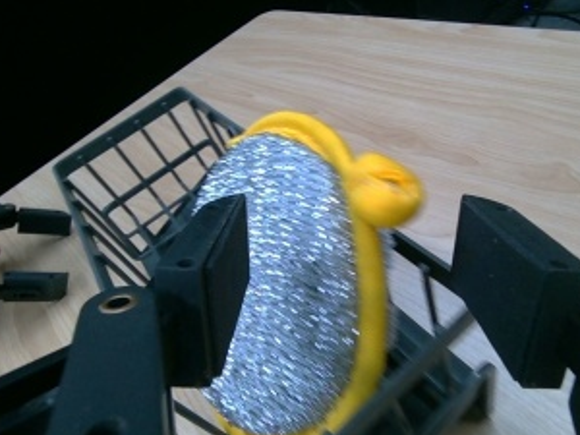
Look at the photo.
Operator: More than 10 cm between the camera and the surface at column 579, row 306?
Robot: no
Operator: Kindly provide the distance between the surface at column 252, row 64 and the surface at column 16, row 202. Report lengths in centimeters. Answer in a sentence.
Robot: Taking depth into account, the surface at column 252, row 64 and the surface at column 16, row 202 are 30.4 cm apart.
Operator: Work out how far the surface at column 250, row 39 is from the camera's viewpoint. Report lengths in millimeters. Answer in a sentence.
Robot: The range from the camera to the surface at column 250, row 39 is 566 mm.
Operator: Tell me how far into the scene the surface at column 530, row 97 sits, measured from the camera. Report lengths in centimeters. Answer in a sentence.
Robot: Relative to the camera, the surface at column 530, row 97 sits at a depth of 30.1 cm.
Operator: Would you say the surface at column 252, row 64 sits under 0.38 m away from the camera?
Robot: no
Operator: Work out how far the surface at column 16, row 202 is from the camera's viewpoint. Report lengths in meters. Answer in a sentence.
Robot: The surface at column 16, row 202 has a depth from the camera of 0.471 m.
